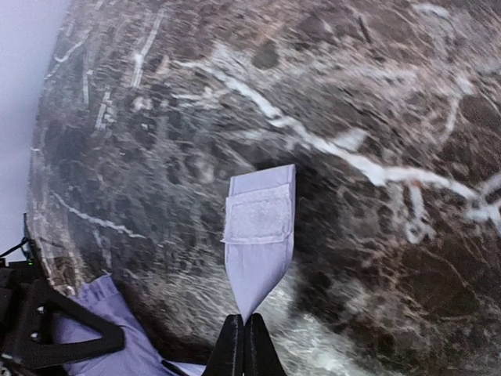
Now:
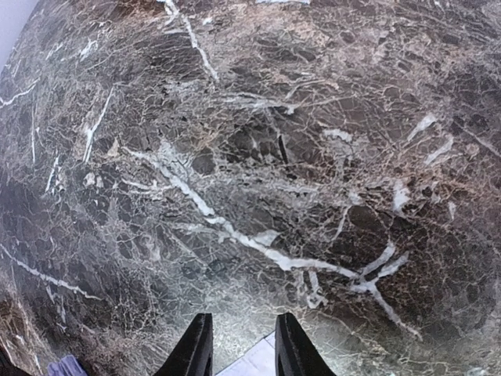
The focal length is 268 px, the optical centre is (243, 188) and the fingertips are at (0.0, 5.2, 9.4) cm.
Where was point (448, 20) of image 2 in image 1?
out of view
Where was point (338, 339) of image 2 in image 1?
[445, 293]
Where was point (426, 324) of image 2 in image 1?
out of view
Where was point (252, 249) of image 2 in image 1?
[332, 156]
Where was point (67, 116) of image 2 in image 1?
[118, 50]
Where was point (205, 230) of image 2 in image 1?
[269, 136]
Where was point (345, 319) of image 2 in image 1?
[457, 262]
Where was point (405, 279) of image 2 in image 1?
out of view
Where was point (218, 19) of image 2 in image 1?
out of view
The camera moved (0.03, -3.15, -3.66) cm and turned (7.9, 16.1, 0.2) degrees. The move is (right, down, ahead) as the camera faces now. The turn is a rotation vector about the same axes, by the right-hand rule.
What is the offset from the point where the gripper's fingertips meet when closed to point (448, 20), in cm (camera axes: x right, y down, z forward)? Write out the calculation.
Match in image 1: out of view, so can't triangulate
Estimated depth ≈ 11.8 cm
Right of the camera ≈ 13.7 cm
Down from the camera ≈ -11.2 cm
Offset = (right, down, depth) - fingertips = (13.7, -11.2, 11.8) - (0.0, 5.2, 9.4) = (13.7, -16.4, 2.4) cm
Between the fingers? no
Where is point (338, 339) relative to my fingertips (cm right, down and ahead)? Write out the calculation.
Match in image 1: (445, 293)
Lens distortion: too large to triangulate
Estimated depth ≈ 12.2 cm
Right of the camera ≈ 5.1 cm
Down from the camera ≈ 8.1 cm
Offset = (right, down, depth) - fingertips = (5.1, 8.1, 12.2) - (0.0, 5.2, 9.4) = (5.1, 2.9, 2.8) cm
Between the fingers? no
